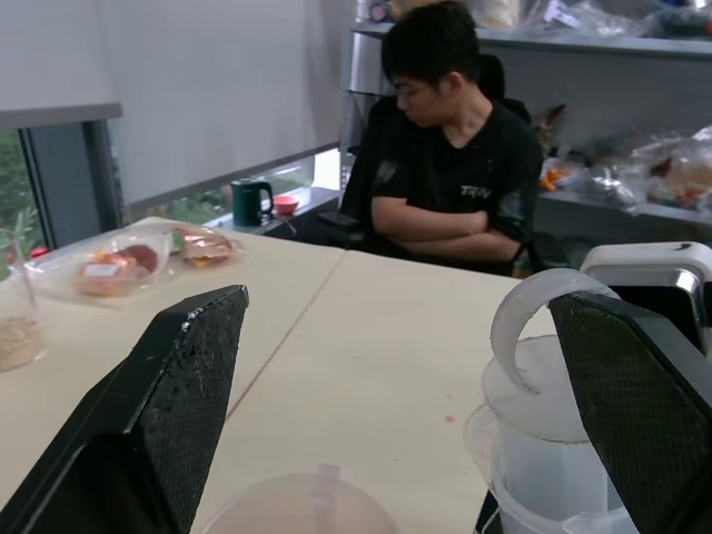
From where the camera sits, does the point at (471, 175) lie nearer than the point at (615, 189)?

yes

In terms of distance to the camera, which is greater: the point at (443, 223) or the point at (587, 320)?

the point at (443, 223)

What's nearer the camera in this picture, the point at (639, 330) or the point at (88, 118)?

the point at (639, 330)

